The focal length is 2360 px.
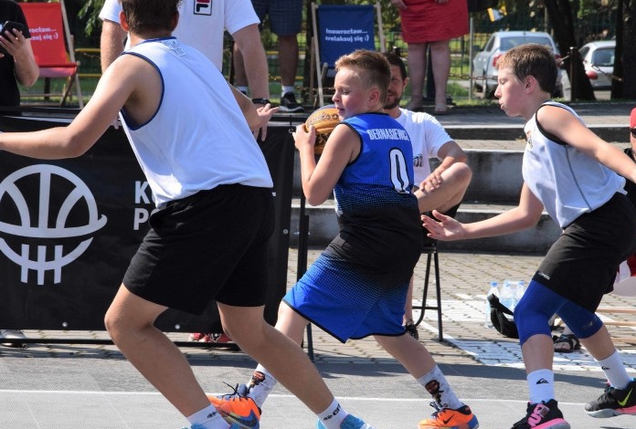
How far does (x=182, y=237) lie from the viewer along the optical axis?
332 inches

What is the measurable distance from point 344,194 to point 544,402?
1219 mm

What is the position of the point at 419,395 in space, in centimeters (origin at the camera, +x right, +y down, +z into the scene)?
(51, 91, 1185)

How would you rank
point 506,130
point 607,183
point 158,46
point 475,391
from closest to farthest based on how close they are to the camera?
1. point 158,46
2. point 607,183
3. point 475,391
4. point 506,130

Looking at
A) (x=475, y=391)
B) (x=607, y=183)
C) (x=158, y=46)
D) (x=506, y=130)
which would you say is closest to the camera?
(x=158, y=46)

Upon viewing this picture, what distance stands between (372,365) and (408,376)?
0.53 metres

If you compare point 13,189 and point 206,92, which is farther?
point 13,189

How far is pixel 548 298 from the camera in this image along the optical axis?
33.1 ft

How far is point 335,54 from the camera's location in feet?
95.7

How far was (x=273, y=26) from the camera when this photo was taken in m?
25.4

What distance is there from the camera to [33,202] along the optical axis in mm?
12586

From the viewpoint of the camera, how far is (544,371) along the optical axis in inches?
386

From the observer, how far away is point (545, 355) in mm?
9837

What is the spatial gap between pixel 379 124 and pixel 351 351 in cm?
420

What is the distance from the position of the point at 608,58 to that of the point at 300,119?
40321mm

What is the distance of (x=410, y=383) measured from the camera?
12.4 m

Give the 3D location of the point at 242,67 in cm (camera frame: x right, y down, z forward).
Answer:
(-77, -150, 2399)

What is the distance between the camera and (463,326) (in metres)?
15.7

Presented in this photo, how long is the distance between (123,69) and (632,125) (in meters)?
6.88

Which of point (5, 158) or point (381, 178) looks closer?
point (381, 178)

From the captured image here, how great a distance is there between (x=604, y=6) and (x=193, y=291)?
213ft

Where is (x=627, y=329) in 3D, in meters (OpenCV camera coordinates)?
(2.08, 0.77, 15.84)
